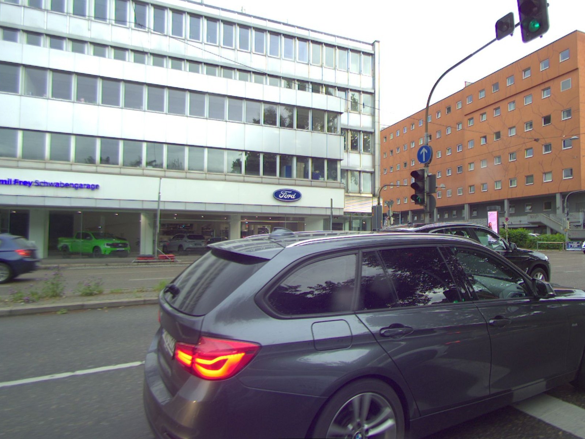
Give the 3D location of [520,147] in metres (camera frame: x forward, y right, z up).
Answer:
(53.38, 35.13, 10.68)

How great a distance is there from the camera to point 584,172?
4581 cm

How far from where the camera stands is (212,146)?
2680 cm

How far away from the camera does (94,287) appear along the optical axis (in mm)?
7680

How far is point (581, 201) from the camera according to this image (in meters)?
47.5

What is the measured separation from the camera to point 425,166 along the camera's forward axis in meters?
74.5

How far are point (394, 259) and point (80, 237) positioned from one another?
86.0 feet

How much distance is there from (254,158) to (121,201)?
11081 mm

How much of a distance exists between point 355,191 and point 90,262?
69.2ft

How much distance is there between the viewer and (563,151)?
46.9 metres

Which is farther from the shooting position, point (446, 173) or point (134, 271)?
point (446, 173)

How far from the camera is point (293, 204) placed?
2598cm

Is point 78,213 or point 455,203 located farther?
point 455,203

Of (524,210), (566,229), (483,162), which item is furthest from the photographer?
(483,162)

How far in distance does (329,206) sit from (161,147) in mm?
11271

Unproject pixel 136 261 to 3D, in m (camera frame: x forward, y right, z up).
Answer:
(19.29, -8.04, -2.08)

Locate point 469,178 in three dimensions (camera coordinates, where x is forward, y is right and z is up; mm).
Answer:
(62862, 31886, 7133)

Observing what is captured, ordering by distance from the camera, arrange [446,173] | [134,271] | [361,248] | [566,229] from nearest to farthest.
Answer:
[361,248]
[134,271]
[566,229]
[446,173]

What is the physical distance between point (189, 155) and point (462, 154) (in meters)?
54.7

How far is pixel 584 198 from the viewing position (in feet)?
155

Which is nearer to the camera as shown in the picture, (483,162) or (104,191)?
(104,191)

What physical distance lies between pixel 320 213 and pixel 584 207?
4305 cm

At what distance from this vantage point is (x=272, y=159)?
30.3 meters
